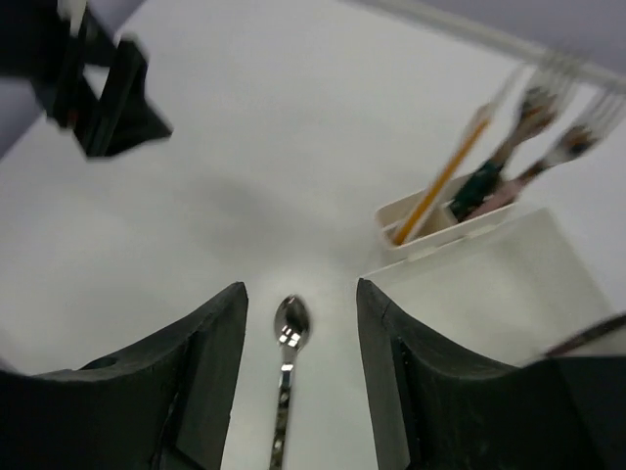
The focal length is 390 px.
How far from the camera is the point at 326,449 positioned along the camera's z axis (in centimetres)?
40.1

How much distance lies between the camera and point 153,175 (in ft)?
1.722

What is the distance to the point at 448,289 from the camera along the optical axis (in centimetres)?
43.7

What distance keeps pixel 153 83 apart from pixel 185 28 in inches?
4.33

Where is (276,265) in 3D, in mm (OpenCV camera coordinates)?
(-47, 34, 469)

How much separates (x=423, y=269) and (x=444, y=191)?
0.105 meters

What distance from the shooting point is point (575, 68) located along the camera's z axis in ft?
1.728

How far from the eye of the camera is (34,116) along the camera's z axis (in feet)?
1.968

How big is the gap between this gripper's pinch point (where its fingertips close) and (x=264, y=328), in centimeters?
31.4

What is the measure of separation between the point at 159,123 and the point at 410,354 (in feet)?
1.043

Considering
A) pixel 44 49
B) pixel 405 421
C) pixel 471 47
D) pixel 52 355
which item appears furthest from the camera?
pixel 471 47

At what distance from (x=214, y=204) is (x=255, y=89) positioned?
18.3 centimetres

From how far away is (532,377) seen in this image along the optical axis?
35 millimetres

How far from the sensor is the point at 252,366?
434mm

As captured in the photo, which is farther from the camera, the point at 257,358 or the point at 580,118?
the point at 580,118

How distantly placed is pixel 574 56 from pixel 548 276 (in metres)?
0.337

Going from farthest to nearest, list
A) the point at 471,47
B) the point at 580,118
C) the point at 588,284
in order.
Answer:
the point at 471,47
the point at 580,118
the point at 588,284

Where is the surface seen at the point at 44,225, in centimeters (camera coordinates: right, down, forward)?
(-36.5, -1.6, 51.6)

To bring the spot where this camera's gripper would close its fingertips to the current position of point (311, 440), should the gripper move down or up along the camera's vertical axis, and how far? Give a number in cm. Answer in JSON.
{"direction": "down", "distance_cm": 19.4}

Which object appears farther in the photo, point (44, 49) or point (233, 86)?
point (233, 86)

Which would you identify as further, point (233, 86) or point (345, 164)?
point (233, 86)

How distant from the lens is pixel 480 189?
1.147 ft

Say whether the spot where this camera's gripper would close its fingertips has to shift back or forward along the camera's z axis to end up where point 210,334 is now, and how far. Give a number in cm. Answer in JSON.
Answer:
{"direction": "back", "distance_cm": 5.3}

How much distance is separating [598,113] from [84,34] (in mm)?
577

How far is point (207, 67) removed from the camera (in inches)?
22.71

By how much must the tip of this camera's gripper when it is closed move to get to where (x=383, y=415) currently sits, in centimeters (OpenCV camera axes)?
(2.2, 2.3, -5.8)

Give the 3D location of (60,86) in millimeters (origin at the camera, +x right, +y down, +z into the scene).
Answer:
(-173, -103, 260)
